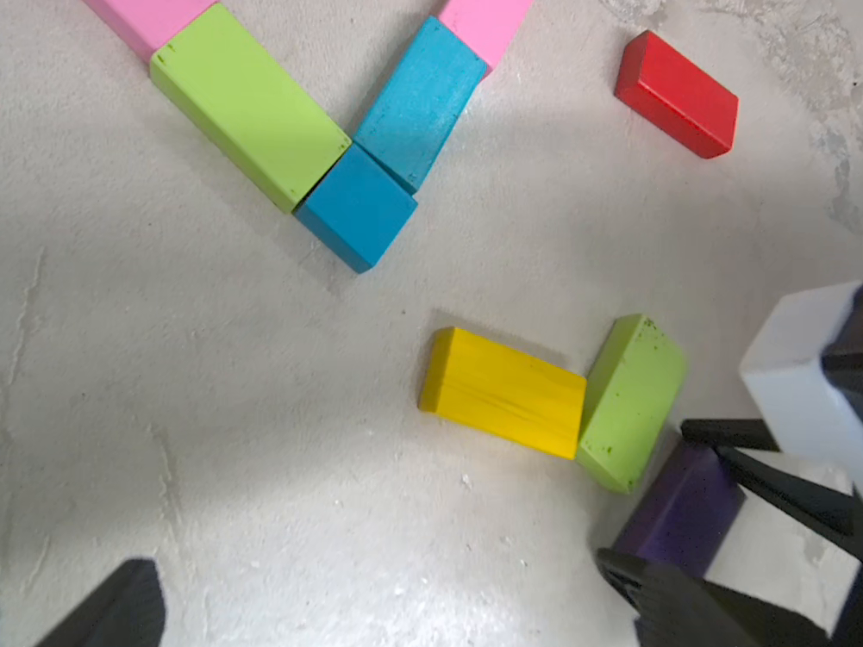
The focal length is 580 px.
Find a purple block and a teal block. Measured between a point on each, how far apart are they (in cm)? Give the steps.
Purple block: at (684, 515), depth: about 22.3 cm
Teal block: at (419, 106), depth: about 21.0 cm
Gap across the image: about 17.8 cm
Depth gap = 22.3 - 21.0 = 1.3 cm
Straight-line distance = sqrt(gap across the image^2 + depth gap^2) = sqrt(17.8^2 + 1.3^2) = 17.8 cm
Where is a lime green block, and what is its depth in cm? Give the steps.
Pixel: (218, 74)
Edge pixels: (214, 141), (285, 72)
Size in pixels = sqrt((285 - 214)^2 + (141 - 72)^2) = 99 px
Real size: about 3.1 cm
Distance from the camera = focal length * real size / size in pixels = 580 * 3.1 / 99 = 18.2 cm
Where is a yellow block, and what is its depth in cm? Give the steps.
Pixel: (494, 390)
Edge pixels: (429, 365), (580, 417)
Size in pixels = sqrt((580 - 429)^2 + (417 - 365)^2) = 160 px
Real size: about 6.0 cm
Distance from the camera = focal length * real size / size in pixels = 580 * 6.0 / 160 = 21.8 cm
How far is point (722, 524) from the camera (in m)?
0.231
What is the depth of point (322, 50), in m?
0.210
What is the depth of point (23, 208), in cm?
16.5
